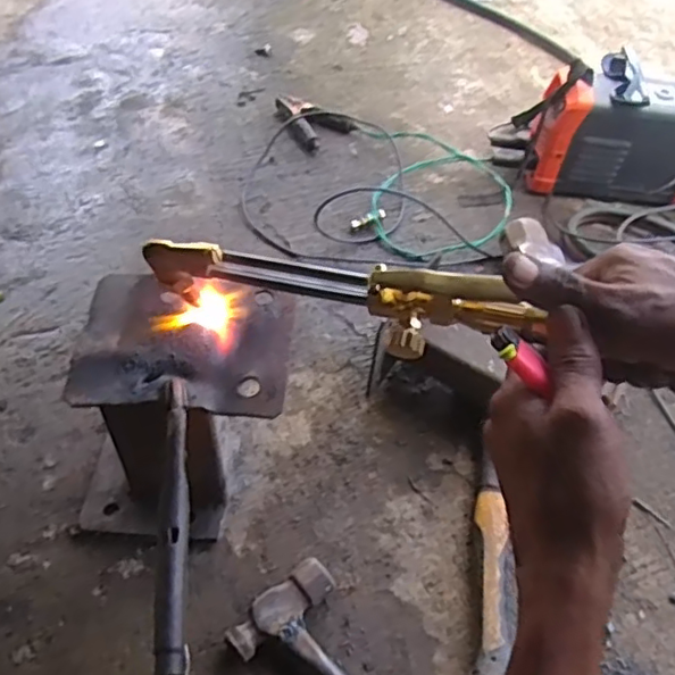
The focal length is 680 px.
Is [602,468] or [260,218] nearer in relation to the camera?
[602,468]

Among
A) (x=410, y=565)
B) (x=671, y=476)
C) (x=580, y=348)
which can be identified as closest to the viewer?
(x=580, y=348)

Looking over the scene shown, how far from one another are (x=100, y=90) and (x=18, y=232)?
0.334 m

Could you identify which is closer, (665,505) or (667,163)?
(665,505)

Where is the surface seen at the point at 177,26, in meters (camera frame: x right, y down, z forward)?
(-0.293, -0.570, 1.256)

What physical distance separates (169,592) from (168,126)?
83.9cm

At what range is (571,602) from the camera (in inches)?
11.62

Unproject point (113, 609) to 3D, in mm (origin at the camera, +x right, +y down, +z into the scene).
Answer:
(-206, 250, 630)

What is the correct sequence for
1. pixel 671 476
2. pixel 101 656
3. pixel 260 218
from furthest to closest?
pixel 260 218 > pixel 671 476 > pixel 101 656

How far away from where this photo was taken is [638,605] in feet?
2.100

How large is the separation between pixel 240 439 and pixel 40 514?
20.8cm

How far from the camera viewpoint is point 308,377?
2.627 ft

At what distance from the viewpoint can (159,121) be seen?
1091 mm

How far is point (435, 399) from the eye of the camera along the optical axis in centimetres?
79.5

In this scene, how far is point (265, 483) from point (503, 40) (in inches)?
39.75

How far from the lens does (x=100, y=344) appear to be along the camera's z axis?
20.61 inches

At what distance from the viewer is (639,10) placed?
1447 millimetres

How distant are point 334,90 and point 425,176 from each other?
253 millimetres

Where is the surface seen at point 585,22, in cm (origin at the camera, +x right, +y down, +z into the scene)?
(49.7, -63.1, 136.9)

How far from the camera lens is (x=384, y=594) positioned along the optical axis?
0.645 metres

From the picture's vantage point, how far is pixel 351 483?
0.719 metres

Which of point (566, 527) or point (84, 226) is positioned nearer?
point (566, 527)

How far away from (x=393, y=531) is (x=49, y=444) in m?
0.373
